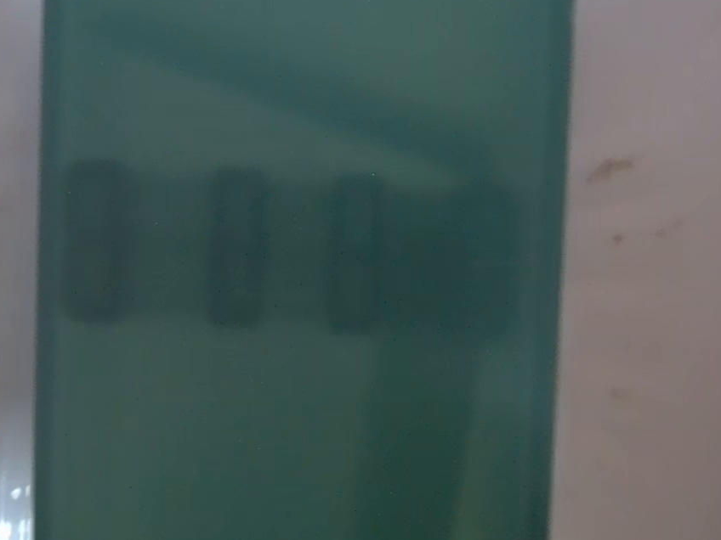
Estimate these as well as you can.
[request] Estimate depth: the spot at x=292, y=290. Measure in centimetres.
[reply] 7.1 cm.
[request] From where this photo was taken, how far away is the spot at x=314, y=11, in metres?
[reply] 0.072 m.
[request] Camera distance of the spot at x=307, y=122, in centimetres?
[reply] 7.1 cm.
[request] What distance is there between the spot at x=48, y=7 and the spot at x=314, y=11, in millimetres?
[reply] 34 mm.
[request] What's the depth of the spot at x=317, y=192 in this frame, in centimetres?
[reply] 7.1 cm.
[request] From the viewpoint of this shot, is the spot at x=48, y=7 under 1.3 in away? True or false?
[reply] False.
